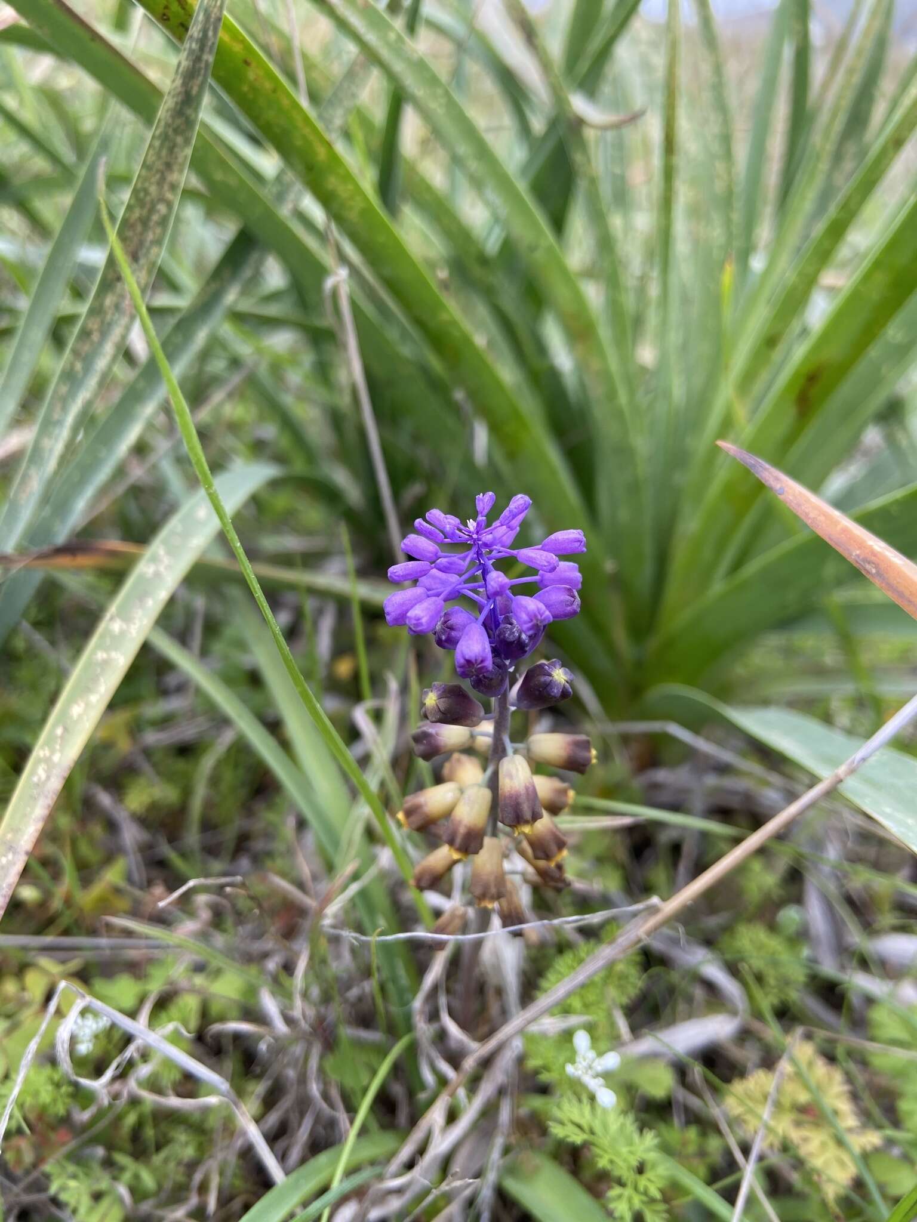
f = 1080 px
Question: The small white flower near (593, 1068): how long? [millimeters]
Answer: About 12 millimeters.

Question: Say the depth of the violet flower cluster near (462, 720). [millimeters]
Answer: About 140 millimeters.

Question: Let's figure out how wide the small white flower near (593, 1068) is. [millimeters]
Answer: About 8 millimeters.

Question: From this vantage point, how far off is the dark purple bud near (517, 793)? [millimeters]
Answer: About 136 millimeters.

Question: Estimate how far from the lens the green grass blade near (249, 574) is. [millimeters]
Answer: About 123 millimeters.

